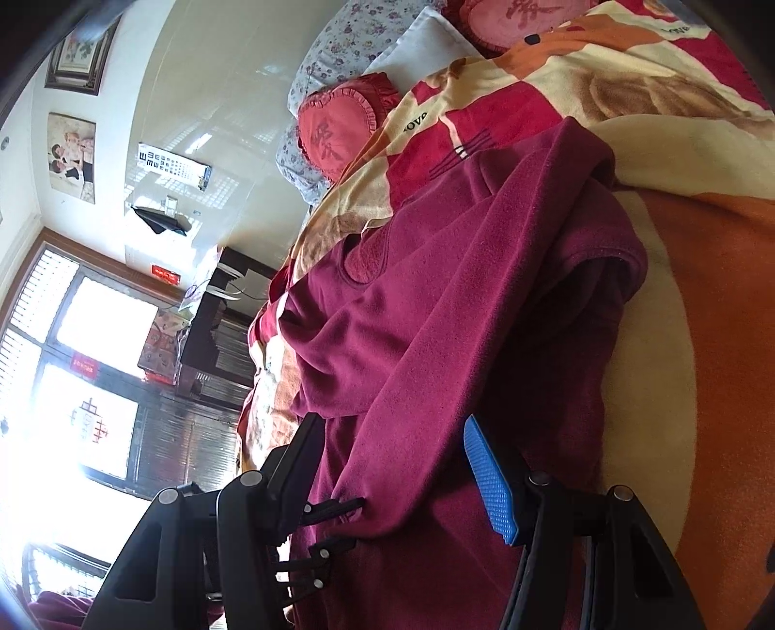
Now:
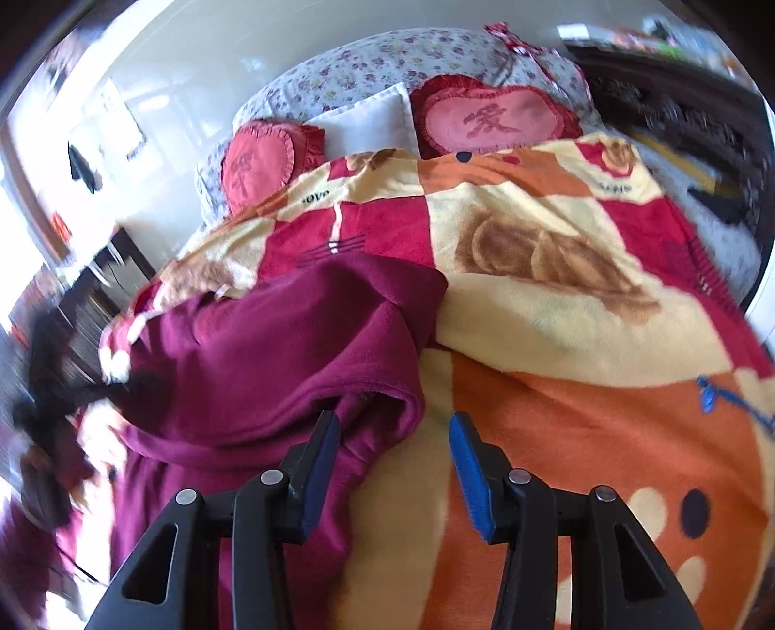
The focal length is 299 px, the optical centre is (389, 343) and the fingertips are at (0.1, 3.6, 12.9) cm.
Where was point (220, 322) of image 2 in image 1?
[377, 248]
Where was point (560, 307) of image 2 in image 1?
[705, 131]
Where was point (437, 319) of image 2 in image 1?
[615, 162]
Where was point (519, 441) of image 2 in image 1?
[731, 267]
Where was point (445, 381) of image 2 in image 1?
[644, 220]
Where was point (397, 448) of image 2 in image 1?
[628, 304]
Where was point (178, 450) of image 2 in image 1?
[366, 397]
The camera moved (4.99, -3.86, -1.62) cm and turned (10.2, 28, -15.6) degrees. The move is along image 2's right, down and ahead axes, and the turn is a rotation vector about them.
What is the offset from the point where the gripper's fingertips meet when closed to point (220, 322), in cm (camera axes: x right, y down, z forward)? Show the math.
Match in image 1: (377, 248)
Lens distortion: large, but it mostly cancels out here
Corrected for the turn = (377, 248) rotated by (-10.2, -28, 15.6) degrees = (243, 275)
Disparity in y = 275 - 322 = -47 px
Pixels from centre = 275 - 343 = -68 px
Depth = (focal length × move down - pixels from centre × move ahead) / disparity = (299 × (-3.86) - (-68) × (-1.62)) / (-47) = (-1154.14 - 110.16) / (-47) = -1264.3 / (-47) = 26.9 cm
Right of the camera ≈ -17.2 cm
Down from the camera ≈ -2.2 cm
Offset = (right, down, depth) - fingertips = (-17.2, -2.2, 26.9) - (0.1, 3.6, 12.9) = (-17.3, -5.8, 14.0) cm
Between the fingers? no
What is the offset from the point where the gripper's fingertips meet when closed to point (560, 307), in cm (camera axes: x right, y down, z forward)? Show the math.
Match in image 1: (705, 131)
Lens distortion: too large to triangulate
Depth by eye ≈ 19.7 cm
Right of the camera ≈ 12.8 cm
Down from the camera ≈ -2.7 cm
Offset = (right, down, depth) - fingertips = (12.8, -2.7, 19.7) - (0.1, 3.6, 12.9) = (12.7, -6.3, 6.8) cm
Between the fingers? no
